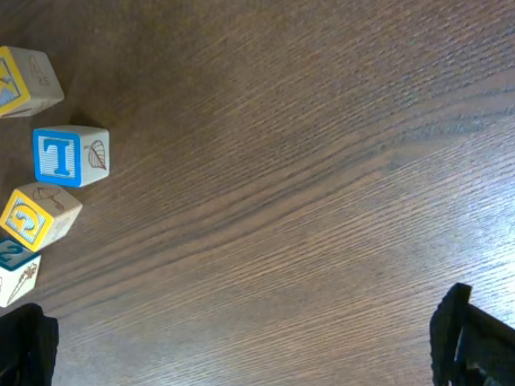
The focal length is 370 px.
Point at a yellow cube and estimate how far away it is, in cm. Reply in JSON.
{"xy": [41, 211], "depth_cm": 21.6}
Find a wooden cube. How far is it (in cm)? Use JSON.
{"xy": [14, 73], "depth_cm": 19.7}
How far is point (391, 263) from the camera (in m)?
0.21
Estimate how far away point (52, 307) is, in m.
0.27
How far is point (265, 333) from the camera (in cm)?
23.7
